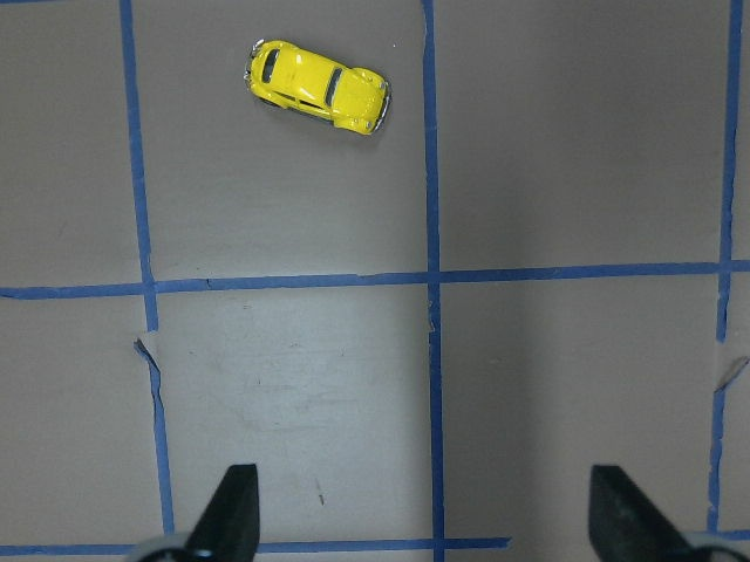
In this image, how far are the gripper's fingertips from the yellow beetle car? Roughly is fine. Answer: 33 cm
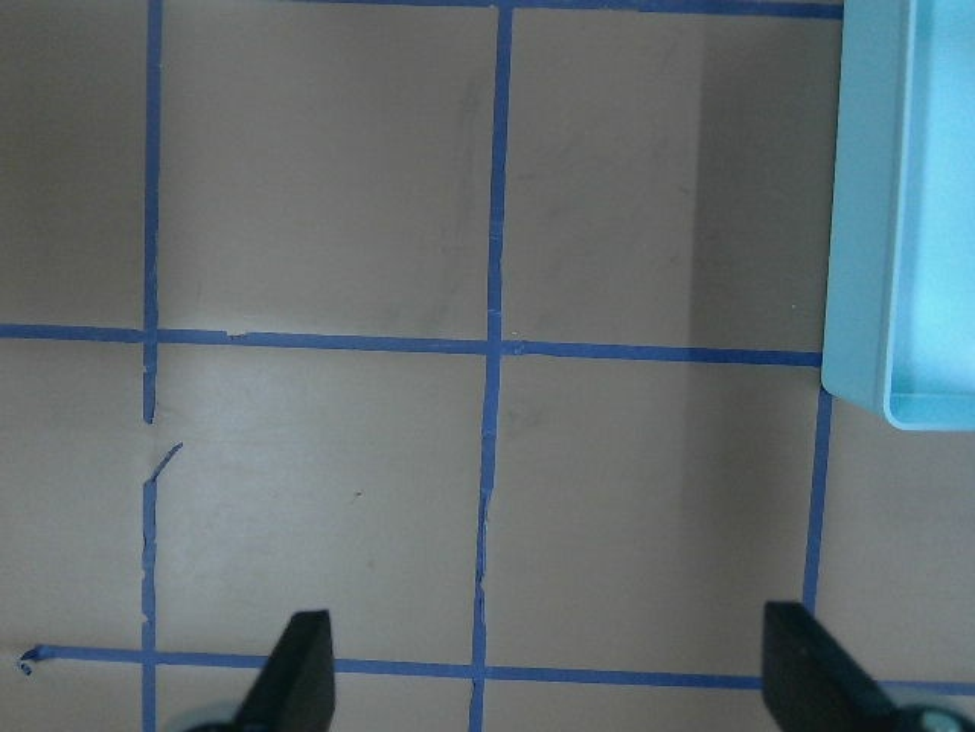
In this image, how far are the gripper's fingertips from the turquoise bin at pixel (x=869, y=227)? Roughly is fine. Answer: 38 cm
